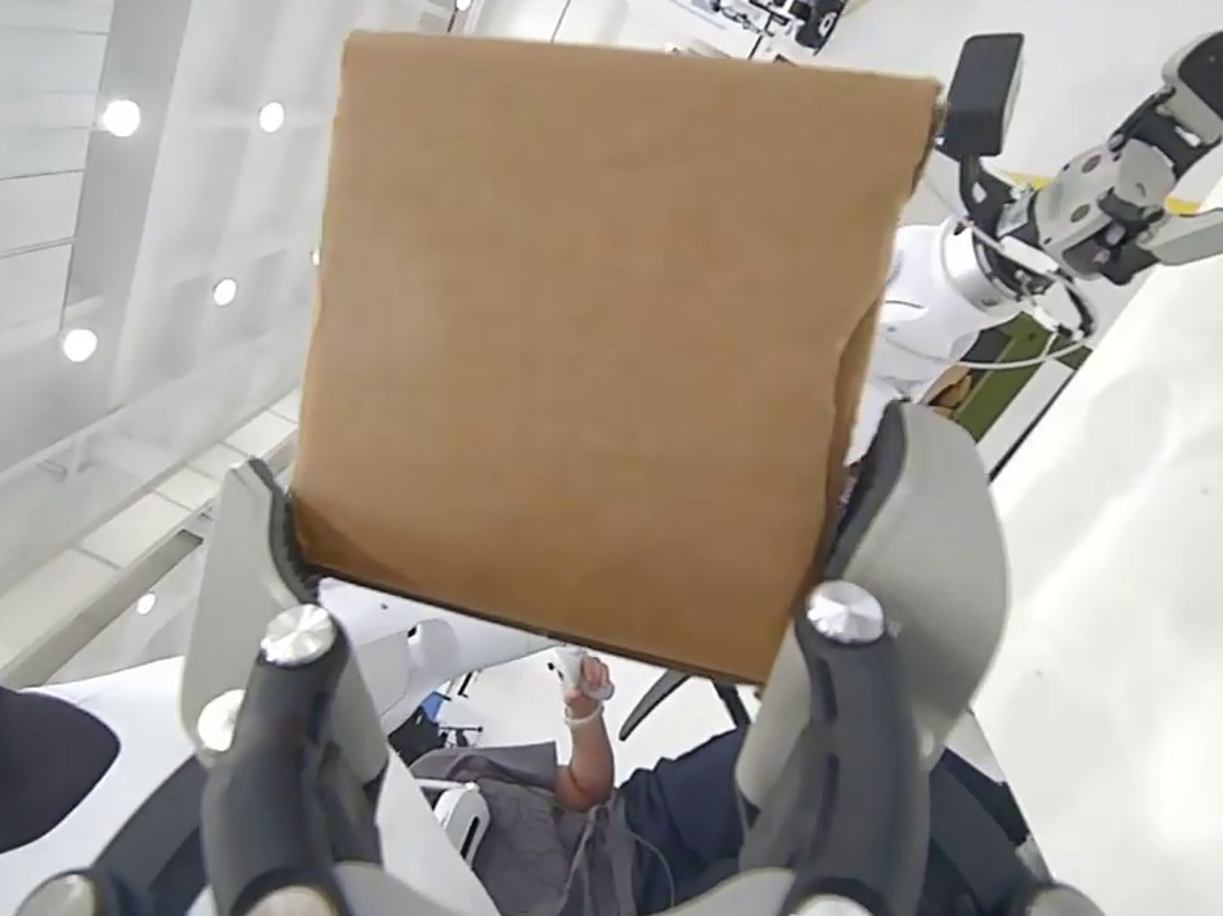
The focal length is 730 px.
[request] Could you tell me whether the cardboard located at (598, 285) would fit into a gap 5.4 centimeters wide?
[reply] No.
